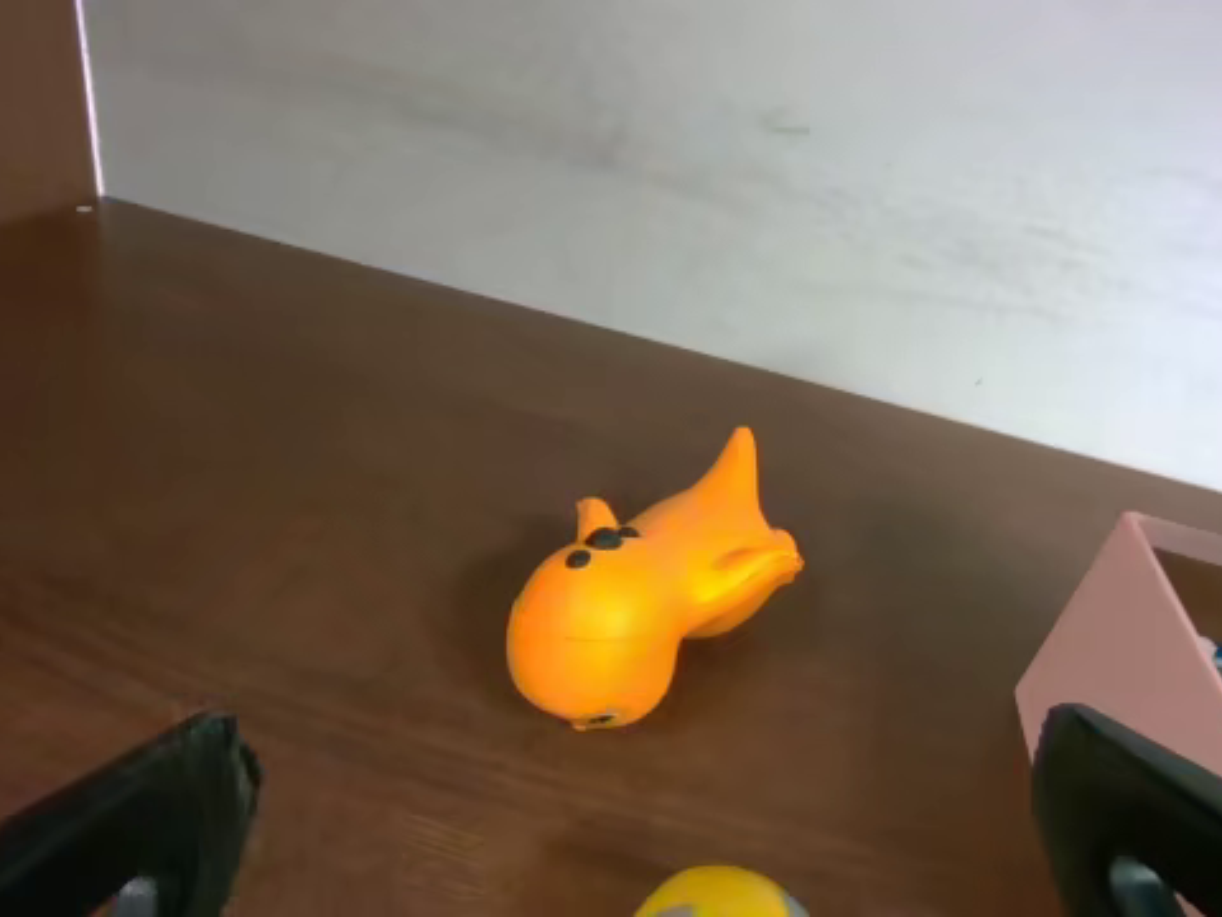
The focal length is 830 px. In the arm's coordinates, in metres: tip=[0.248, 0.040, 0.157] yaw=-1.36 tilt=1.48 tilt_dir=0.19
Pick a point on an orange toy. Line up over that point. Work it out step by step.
Orange toy: pixel (660, 582)
Spot straight below the gripper: below the picture
Error right in the picture ≈ 0.028 m
Error up in the picture ≈ 0.168 m
Picture right, in the arm's axes = (cos(yaw), sin(yaw)) = (cos(-1.36), sin(-1.36)) = (0.209, -0.978)
Picture up, in the arm's axes = (-sin(yaw), cos(yaw)) = (0.978, 0.209)
Move = error right × picture right + error up × picture up = 0.028 × (0.209, -0.978) + 0.168 × (0.978, 0.209) = (0.170, 0.008) m
New position = tip + move = (0.248, 0.040) + (0.170, 0.008) = (0.418, 0.048) m
Length of the move = √(0.170² + 0.008²) = 0.170 m
Lined up to begin with (within 0.02 m)? 0.170 ≥ 0.02, so no
